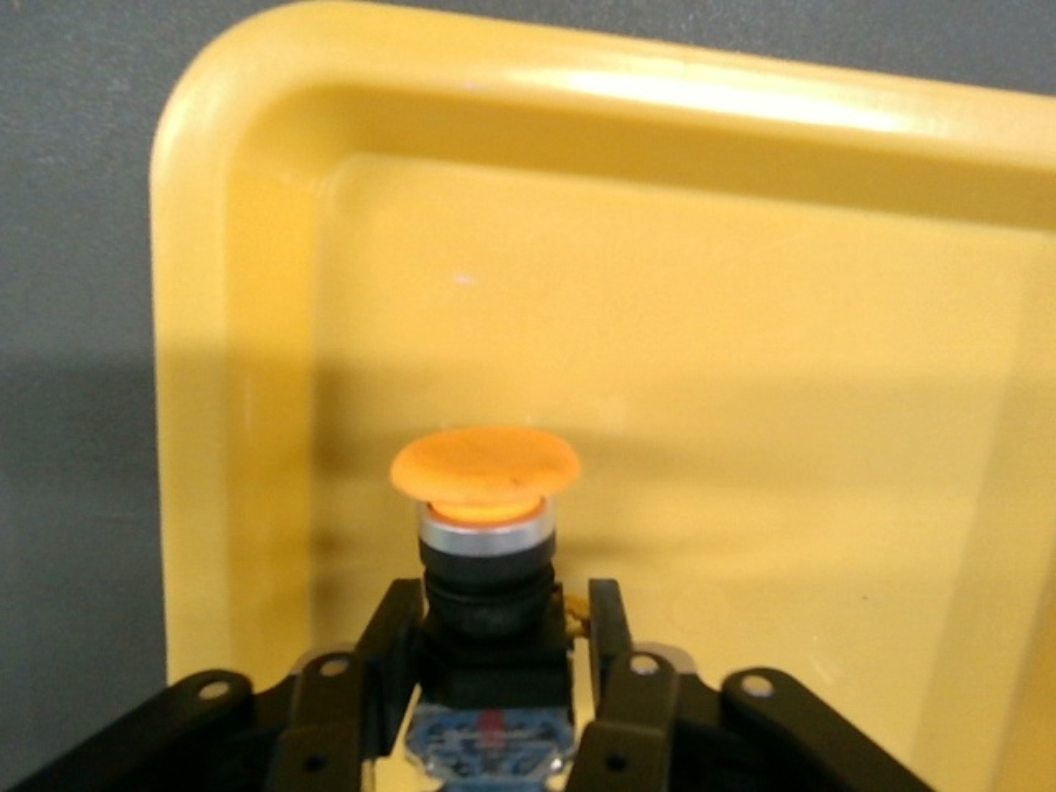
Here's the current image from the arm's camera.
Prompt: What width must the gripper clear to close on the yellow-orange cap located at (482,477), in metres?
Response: The yellow-orange cap located at (482,477): about 0.038m.

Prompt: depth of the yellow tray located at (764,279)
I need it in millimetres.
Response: Estimated at 164mm.

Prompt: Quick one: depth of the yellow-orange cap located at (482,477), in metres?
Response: Approximately 0.125m.

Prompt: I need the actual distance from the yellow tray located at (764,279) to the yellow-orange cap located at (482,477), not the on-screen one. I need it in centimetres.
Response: It's about 9.2cm.

